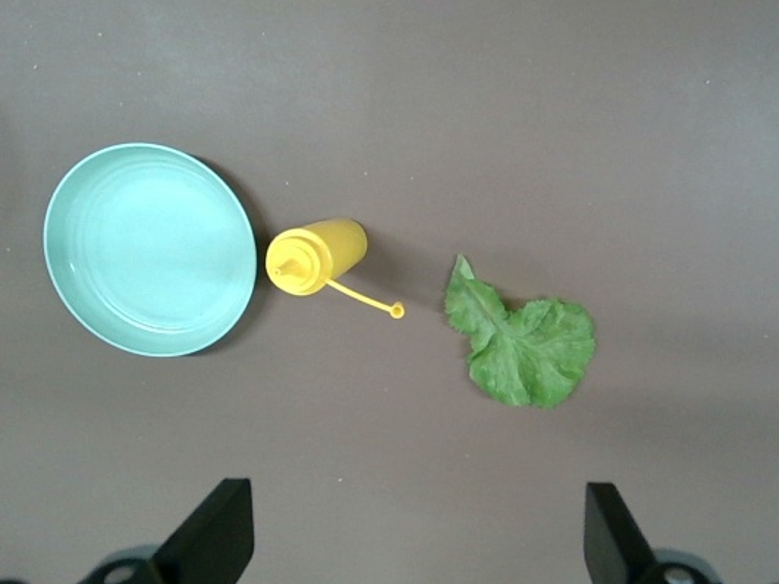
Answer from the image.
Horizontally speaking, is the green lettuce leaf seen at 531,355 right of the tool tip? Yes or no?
yes
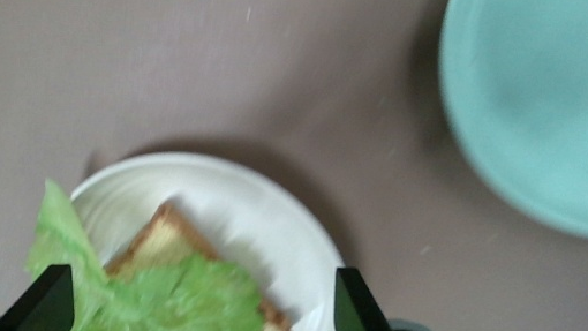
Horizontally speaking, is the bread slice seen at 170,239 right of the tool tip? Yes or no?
no
